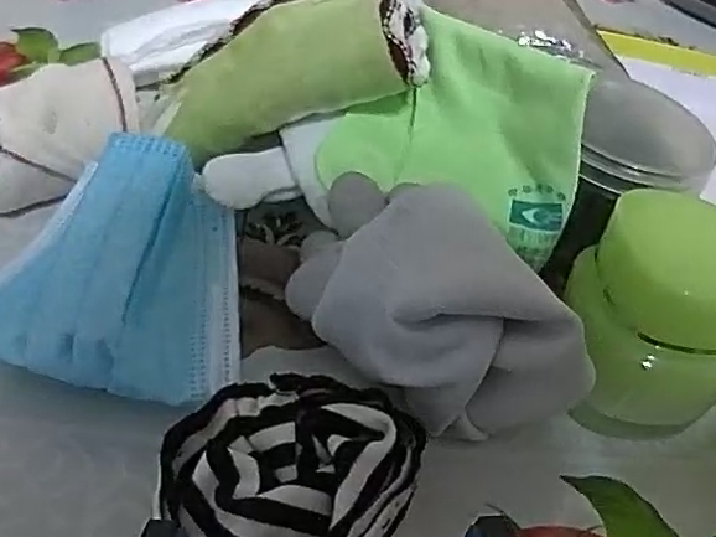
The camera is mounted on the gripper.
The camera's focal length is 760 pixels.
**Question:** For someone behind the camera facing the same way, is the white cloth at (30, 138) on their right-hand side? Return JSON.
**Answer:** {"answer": "no"}

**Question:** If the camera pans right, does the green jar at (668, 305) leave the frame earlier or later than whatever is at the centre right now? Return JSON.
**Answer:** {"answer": "later"}

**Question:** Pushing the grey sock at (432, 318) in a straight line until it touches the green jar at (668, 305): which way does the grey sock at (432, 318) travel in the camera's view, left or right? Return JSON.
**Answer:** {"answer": "right"}

